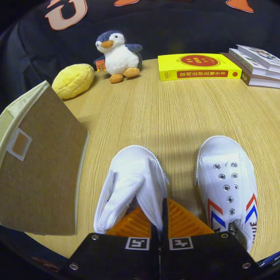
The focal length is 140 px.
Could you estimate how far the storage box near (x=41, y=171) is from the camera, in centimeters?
About 16.3 centimeters.

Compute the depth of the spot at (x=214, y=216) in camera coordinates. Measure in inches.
About 4.8 inches.

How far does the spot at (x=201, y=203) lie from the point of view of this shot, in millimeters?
About 174 millimeters.

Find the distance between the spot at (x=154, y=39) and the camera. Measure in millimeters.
About 492 millimeters.

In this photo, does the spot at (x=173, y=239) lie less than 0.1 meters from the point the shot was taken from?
Yes.

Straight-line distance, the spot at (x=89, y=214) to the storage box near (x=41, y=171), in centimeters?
About 11.5 centimeters.

